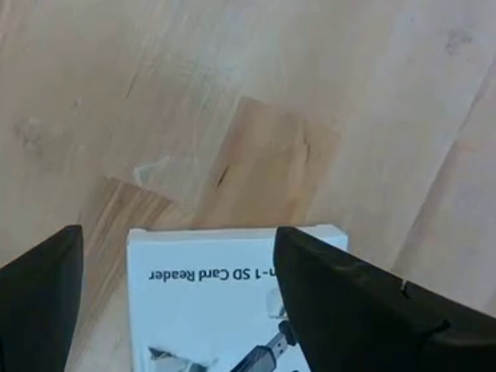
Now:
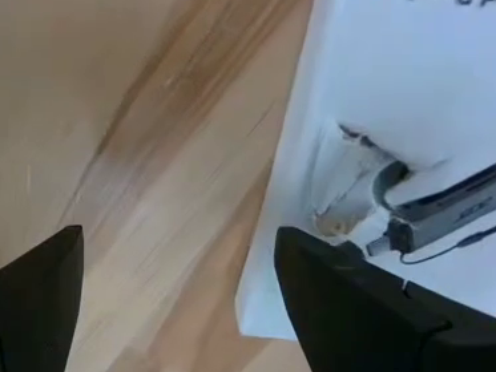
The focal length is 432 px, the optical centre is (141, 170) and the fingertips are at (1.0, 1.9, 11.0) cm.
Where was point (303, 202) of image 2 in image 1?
out of view
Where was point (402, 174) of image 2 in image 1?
[202, 368]
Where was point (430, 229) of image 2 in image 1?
out of view
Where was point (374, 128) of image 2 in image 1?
[170, 346]
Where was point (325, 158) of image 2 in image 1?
[150, 369]
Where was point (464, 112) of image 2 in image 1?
[216, 331]
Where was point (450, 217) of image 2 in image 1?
out of view
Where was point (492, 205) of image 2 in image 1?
out of view
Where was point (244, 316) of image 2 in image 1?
out of view
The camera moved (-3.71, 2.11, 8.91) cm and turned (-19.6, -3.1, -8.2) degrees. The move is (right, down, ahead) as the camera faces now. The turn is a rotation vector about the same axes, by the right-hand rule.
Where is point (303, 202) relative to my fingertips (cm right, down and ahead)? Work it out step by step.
In image 1: out of view, so can't triangulate
Estimated depth ≈ 10.6 cm
Right of the camera = (x − centre x) × depth ÷ focal length = (303 − 141) × 10.6 ÷ 432 = 4.0 cm
Down from the camera = (y − centre y) × depth ÷ focal length = (202 − 170) × 10.6 ÷ 432 = 0.8 cm
Offset = (right, down, depth) − fingertips = (4.0, 0.8, 10.6) − (1.0, 1.9, 11.0) = (3.0, -1.1, -0.4) cm
Between the fingers? maybe
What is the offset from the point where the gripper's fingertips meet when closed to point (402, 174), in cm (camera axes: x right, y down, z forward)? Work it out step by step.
In image 1: (202, 368)
Lens distortion: small
With the camera's turn undone = (202, 368) rotated by (19.6, 3.1, 8.2) degrees = (203, 217)
Shift in x = 203 − 402 = -199 px
Pixels from centre = 203 − 141 = 62 px
Depth = (focal length × move right − pixels from centre × move ahead) ÷ shift = (432 × (-3.71) − 62 × 8.91) ÷ (-199) = (-1602.72 − 552.42) ÷ (-199) = -2155.14 ÷ (-199) = 10.8 cm
Right of the camera = (x − centre x) × depth ÷ focal length = (402 − 141) × 10.8 ÷ 432 = 6.5 cm
Down from the camera = (y − centre y) × depth ÷ focal length = (174 − 170) × 10.8 ÷ 432 = 0.1 cm
Offset = (right, down, depth) − fingertips = (6.5, 0.1, 10.8) − (1.0, 1.9, 11.0) = (5.5, -1.8, -0.2) cm
Between the fingers? no
